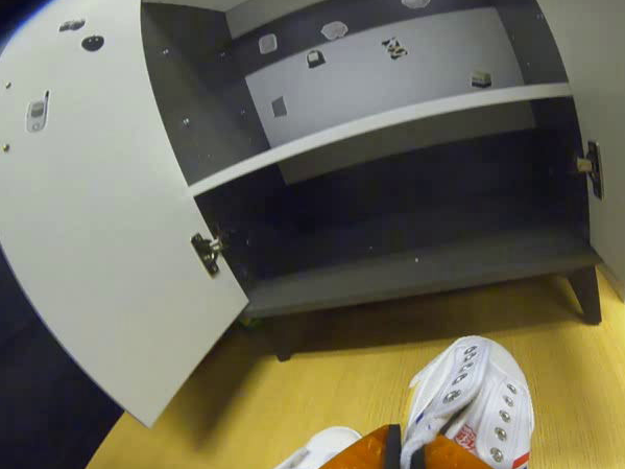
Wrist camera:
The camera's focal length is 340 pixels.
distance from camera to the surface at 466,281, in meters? 0.328
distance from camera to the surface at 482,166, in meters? 0.537
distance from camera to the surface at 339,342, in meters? 0.483
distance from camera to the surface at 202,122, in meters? 0.491
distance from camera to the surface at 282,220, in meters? 0.633
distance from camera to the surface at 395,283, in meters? 0.365
